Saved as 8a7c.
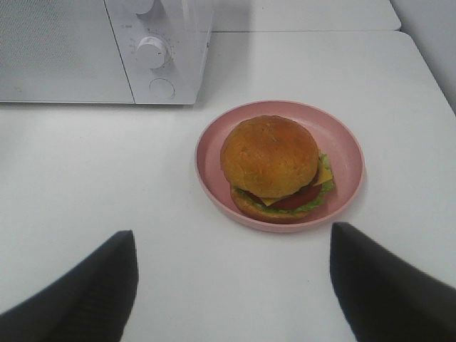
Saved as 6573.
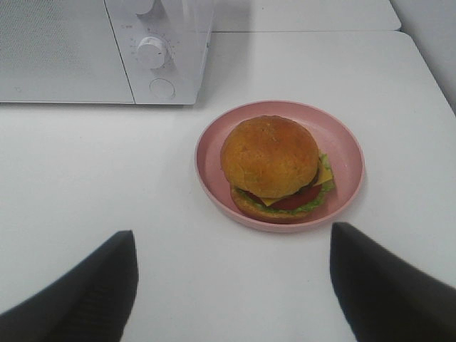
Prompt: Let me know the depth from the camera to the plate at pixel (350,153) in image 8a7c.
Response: ~0.453 m

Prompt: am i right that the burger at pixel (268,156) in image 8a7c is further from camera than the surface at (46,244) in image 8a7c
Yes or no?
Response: no

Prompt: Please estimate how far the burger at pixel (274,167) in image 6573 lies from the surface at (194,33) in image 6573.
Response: ~0.245 m

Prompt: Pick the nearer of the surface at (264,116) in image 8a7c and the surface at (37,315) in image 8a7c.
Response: the surface at (37,315) in image 8a7c

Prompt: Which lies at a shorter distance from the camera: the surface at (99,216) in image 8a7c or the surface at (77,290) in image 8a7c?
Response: the surface at (77,290) in image 8a7c

